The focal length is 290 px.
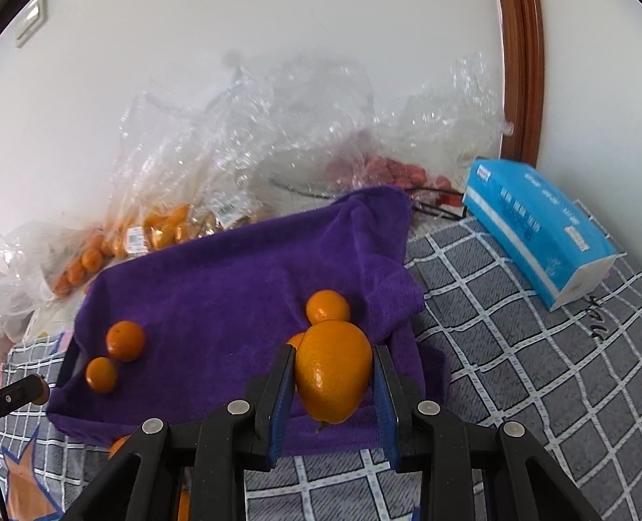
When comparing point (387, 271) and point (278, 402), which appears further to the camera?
point (387, 271)

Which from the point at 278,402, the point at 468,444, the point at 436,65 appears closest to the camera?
the point at 468,444

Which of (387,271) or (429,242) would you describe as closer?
(387,271)

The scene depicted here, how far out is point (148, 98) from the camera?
0.812ft

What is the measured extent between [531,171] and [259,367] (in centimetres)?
31.8

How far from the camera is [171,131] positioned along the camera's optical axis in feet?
1.04

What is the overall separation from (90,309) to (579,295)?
1.641 feet

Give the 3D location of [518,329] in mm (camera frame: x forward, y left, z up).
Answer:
(173, -147, -49)

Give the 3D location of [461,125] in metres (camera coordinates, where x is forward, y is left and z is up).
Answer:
(0.320, -0.184, 0.184)

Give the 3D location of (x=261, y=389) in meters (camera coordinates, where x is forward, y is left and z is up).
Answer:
(0.085, 0.020, -0.042)

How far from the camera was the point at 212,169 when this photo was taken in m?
0.32

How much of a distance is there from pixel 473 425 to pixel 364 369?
0.05 m

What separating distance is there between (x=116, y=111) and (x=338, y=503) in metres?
0.54

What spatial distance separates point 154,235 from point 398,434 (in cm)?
36.9

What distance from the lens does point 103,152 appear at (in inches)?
13.81

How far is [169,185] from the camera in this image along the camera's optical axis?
1.135 ft

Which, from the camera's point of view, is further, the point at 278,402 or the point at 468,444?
the point at 278,402

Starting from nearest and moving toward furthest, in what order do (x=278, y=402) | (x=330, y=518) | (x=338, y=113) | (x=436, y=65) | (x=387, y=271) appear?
(x=278, y=402) → (x=330, y=518) → (x=387, y=271) → (x=338, y=113) → (x=436, y=65)

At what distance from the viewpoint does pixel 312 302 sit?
0.21 m

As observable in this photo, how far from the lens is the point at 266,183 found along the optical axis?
0.989 ft

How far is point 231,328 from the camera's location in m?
0.23

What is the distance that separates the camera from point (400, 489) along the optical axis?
0.12 m

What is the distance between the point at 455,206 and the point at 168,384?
0.35 m
